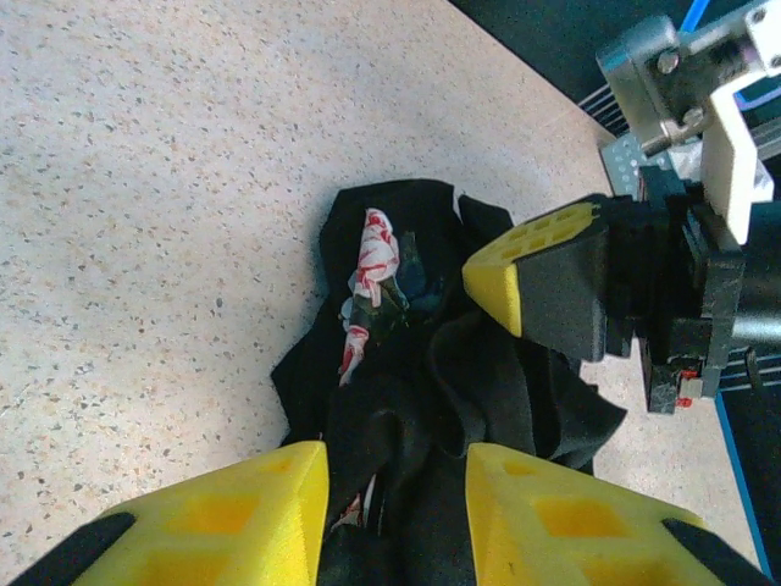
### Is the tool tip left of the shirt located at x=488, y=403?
Yes

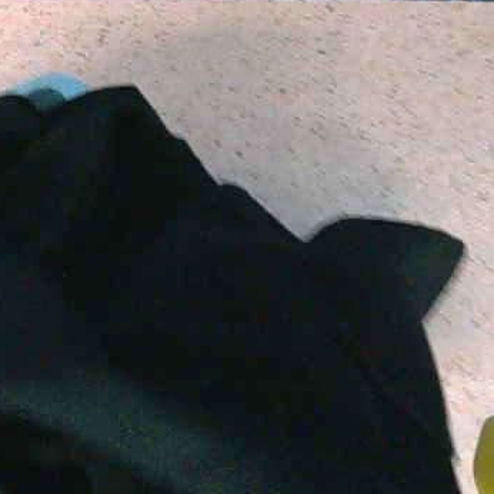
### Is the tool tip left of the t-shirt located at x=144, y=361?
No

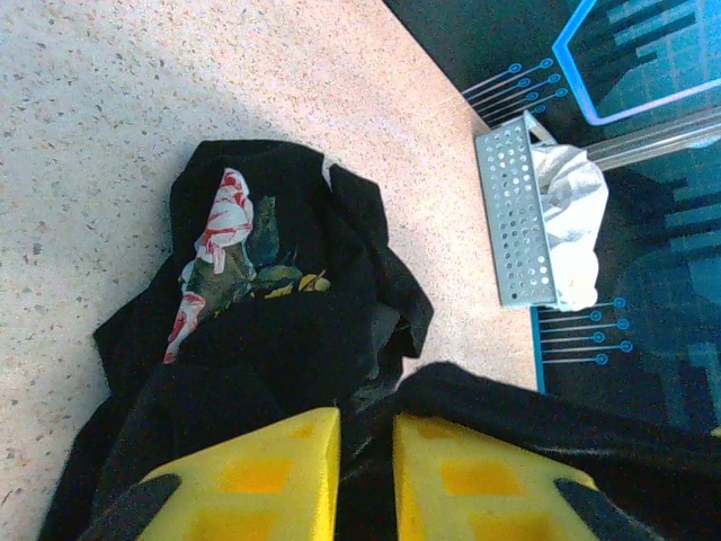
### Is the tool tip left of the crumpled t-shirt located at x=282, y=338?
No

